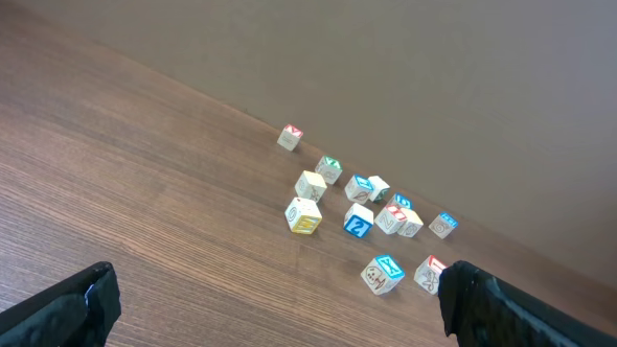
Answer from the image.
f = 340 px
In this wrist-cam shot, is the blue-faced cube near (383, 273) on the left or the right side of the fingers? right
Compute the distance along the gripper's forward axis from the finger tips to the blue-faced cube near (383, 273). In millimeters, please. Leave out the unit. 209
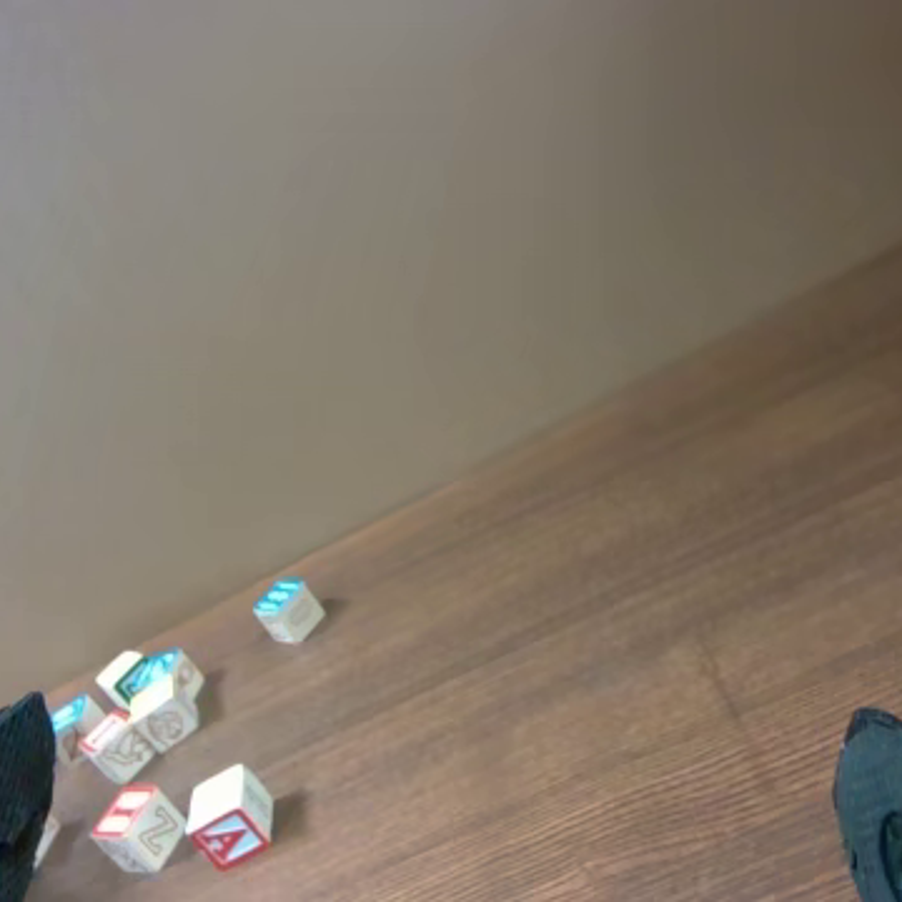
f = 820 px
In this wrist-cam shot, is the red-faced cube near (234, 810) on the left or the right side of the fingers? left
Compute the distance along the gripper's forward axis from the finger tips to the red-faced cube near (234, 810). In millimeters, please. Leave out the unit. 200
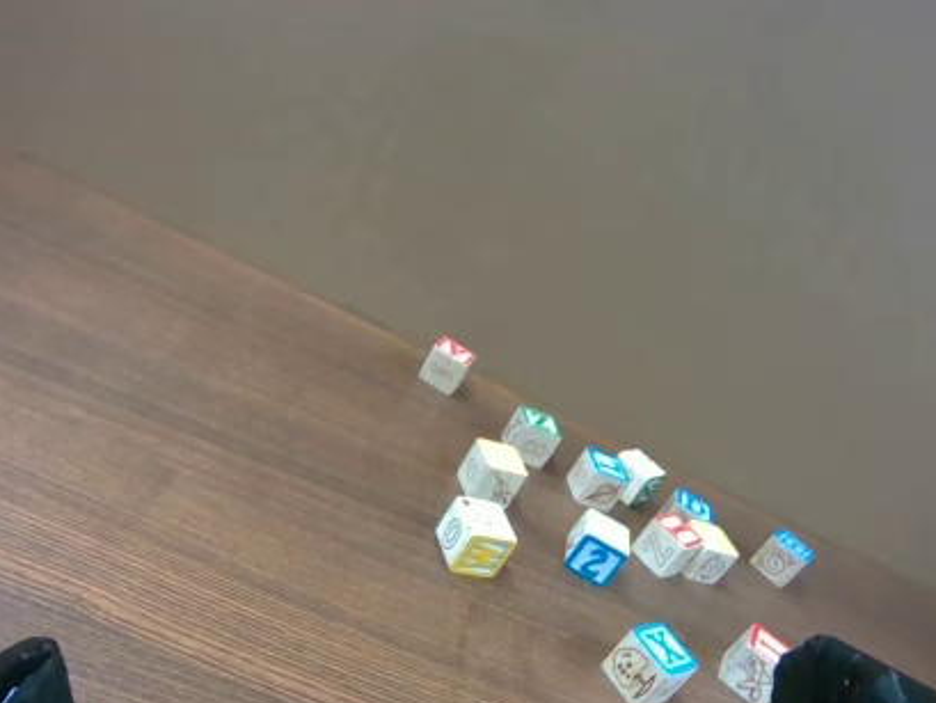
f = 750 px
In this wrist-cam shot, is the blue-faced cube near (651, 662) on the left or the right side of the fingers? right
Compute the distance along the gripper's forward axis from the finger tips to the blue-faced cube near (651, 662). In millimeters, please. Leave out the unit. 209
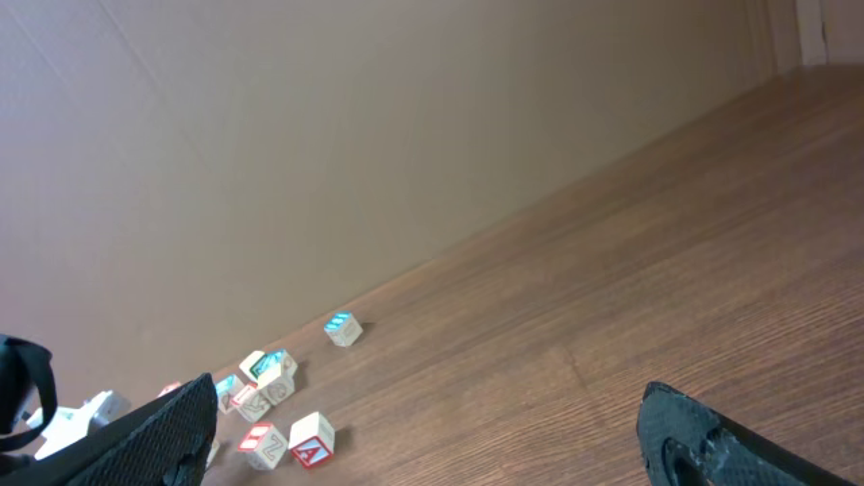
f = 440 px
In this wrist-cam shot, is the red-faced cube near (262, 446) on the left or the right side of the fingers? left
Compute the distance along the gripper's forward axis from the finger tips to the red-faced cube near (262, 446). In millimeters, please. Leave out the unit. 221
